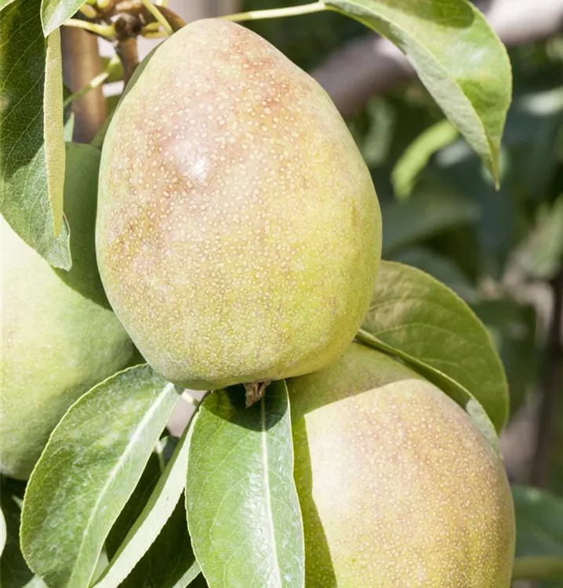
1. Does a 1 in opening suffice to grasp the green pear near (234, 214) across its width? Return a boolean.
false
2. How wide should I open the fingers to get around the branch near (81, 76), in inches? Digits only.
0.4
